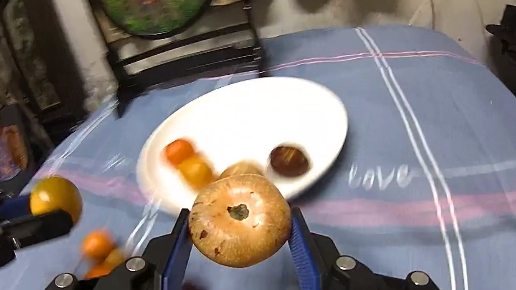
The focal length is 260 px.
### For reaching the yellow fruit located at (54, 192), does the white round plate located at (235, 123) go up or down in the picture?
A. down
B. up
A. down

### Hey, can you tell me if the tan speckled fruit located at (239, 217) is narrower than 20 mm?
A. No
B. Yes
A. No

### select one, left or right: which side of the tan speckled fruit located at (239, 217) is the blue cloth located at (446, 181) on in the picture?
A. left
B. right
B. right

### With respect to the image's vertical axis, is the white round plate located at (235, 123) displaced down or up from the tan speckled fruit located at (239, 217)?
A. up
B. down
A. up

